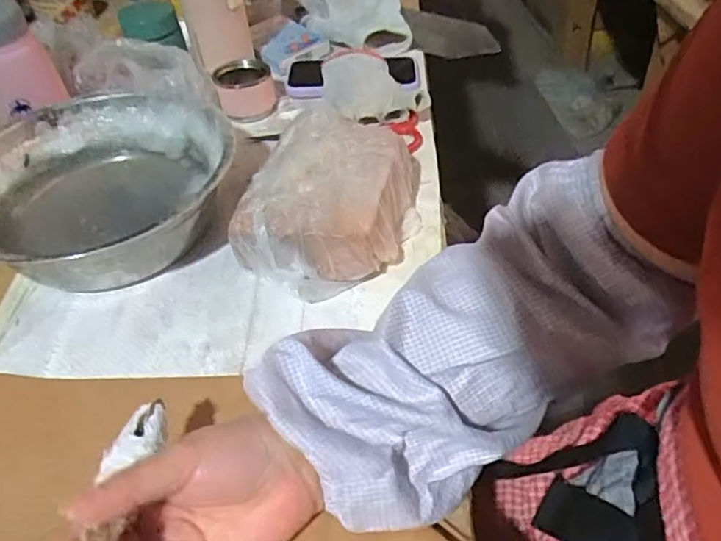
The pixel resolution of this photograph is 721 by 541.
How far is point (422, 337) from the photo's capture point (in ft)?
1.04

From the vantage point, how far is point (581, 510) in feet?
1.12

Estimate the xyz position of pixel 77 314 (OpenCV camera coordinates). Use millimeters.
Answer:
(-224, 35, 467)

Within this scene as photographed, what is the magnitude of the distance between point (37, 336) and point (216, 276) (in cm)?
14.1

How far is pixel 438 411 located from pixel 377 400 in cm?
3.1

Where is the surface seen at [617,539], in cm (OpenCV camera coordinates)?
(13.4, 14.1, 30.7)

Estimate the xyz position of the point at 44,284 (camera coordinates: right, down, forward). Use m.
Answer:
(-0.258, 0.012, 0.480)

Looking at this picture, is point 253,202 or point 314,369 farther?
point 253,202

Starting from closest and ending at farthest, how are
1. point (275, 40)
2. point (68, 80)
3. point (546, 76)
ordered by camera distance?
point (68, 80)
point (275, 40)
point (546, 76)

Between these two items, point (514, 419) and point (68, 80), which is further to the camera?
point (68, 80)

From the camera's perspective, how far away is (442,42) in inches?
30.09

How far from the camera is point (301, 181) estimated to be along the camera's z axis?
0.46m

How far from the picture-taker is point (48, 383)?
1.375 feet

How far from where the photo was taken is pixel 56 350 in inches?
17.29

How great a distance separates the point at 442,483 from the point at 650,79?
1326mm

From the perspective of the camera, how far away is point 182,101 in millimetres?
561

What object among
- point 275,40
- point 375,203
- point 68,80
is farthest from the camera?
point 275,40

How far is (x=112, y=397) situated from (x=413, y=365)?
0.734ft

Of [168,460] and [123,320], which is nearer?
[168,460]

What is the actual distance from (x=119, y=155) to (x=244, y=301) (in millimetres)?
227

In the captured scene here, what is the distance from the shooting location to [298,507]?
0.30 meters

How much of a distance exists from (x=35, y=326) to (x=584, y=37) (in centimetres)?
206.5

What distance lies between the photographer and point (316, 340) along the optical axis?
0.34 meters
